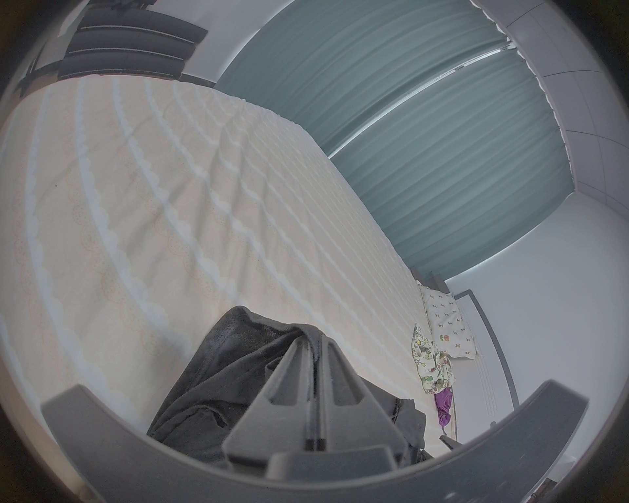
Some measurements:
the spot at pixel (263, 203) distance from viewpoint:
30 cm
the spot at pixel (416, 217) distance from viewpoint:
145 cm
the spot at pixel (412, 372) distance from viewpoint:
45 cm
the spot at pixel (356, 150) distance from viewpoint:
132 cm
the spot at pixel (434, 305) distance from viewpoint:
119 cm
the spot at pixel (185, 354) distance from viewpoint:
11 cm
